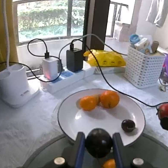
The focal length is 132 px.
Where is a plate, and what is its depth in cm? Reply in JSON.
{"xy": [77, 124], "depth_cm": 26.6}
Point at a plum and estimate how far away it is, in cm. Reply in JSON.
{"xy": [98, 145], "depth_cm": 11.0}
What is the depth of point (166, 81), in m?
0.46
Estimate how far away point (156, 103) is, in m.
0.35
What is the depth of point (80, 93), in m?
0.31
